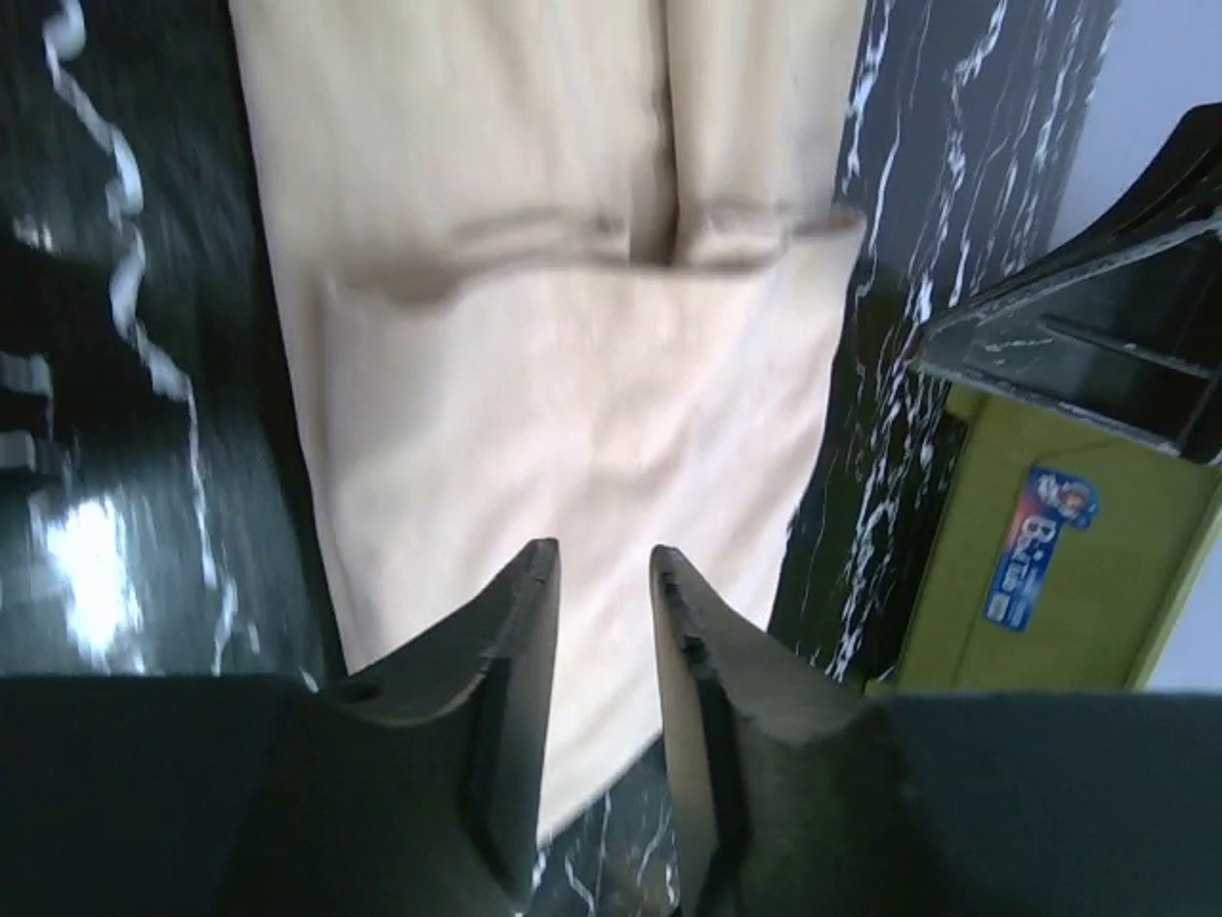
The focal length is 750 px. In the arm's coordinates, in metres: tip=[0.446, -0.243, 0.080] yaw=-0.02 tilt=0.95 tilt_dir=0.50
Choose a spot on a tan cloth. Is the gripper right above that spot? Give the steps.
Tan cloth: at (506, 383)
Going straight down, the gripper lands at: (422, 475)
Gap right in the image ≈ 0.029 m
Gap up in the image ≈ 0.017 m
Image right, in the arm's axes = (cos(yaw), sin(yaw)) = (cos(-0.02), sin(-0.02)) = (1.000, -0.020)
Image up, in the arm's axes = (-sin(yaw), cos(yaw)) = (0.020, 1.000)
Move = gap right × image right + gap up × image up = 0.029 × (1.000, -0.020) + 0.017 × (0.020, 1.000) = (0.029, 0.016) m
Goal = tip + move = (0.446, -0.243) + (0.029, 0.016) = (0.475, -0.227) m
Distance to move = √(0.029² + 0.016²) = 0.033 m
Lined up (within 0.02 m)? 0.033 ≥ 0.02, so no
